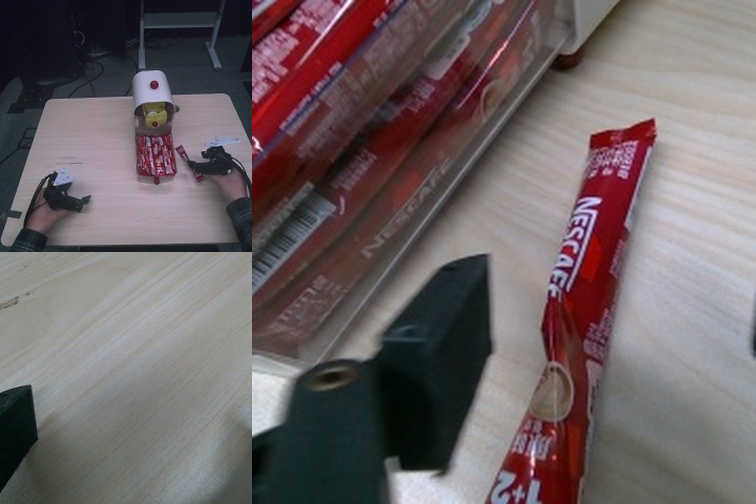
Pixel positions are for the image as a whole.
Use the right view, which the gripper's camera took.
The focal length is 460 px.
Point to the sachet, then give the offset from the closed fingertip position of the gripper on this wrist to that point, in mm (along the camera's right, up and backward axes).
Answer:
(582, 316), offset (-6, -11, -14)

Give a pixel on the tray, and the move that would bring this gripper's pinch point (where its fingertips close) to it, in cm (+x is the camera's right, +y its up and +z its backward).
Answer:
[270, 316], offset (-8.5, -1.0, -1.6)

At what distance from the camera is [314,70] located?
10.8 cm

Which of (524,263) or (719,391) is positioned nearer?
(719,391)

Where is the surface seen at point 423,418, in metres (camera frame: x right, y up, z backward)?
(-0.011, -0.024, -0.069)

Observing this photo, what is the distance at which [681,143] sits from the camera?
6.41 inches

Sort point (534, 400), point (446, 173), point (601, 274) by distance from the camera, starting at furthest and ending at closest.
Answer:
point (446, 173) → point (601, 274) → point (534, 400)

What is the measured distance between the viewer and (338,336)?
0.152 metres

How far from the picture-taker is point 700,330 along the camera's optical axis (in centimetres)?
12.7

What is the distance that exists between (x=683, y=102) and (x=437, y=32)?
3.97 inches

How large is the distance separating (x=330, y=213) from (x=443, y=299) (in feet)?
0.195

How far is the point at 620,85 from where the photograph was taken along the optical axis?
18.5 cm

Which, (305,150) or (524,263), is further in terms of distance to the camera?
(524,263)

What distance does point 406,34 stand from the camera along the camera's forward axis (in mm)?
117

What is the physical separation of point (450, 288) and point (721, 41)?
0.177 meters

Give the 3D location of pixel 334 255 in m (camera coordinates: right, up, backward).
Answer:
(-0.045, -0.001, -0.132)

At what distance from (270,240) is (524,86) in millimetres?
94

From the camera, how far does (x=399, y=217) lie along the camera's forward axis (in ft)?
0.472

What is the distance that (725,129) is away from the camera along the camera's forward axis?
162mm
